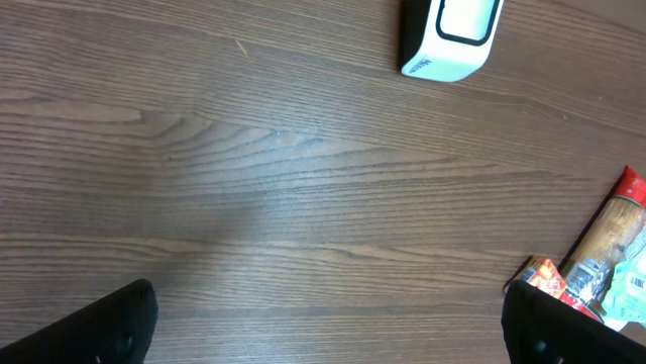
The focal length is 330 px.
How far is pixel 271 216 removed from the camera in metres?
0.36

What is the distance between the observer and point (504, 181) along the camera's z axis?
1.501 ft

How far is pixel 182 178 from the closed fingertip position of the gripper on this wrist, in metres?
0.28

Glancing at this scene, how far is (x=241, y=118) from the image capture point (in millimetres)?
346

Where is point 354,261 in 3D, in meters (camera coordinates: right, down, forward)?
(0.036, 0.092, 0.387)

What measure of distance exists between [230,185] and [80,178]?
5.32 inches

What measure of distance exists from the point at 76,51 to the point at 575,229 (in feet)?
2.23

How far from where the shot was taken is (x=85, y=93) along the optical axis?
0.30 metres

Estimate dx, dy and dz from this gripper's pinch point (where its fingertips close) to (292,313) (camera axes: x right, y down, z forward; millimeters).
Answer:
(-35, 112, 269)

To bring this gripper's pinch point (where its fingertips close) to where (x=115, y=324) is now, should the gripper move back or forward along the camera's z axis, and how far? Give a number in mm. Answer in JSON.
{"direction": "back", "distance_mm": 17}

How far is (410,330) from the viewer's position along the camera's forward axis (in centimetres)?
41.1

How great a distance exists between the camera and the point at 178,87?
0.33 metres

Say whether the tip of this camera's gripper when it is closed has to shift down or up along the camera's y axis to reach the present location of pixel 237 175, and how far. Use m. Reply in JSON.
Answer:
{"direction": "up", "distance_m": 0.042}

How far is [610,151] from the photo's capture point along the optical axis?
1.726ft

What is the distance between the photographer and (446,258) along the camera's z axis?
0.43 m

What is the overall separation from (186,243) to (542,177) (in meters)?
0.49

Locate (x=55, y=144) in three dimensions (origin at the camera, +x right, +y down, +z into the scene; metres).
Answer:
(-0.245, -0.035, 0.294)

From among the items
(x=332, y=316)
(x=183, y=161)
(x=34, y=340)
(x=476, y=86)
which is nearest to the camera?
(x=34, y=340)

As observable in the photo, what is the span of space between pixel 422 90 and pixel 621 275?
0.39m

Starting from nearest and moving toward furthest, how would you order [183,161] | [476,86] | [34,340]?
[34,340]
[183,161]
[476,86]

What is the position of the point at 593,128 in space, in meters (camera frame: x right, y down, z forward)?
(0.426, -0.086, 0.514)

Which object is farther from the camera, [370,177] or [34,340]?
[370,177]

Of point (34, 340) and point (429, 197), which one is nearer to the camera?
point (34, 340)

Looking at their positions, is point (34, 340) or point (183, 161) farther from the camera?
point (183, 161)

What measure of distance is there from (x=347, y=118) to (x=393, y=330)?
0.865 ft

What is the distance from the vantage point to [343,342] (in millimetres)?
383

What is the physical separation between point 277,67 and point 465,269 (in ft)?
1.15
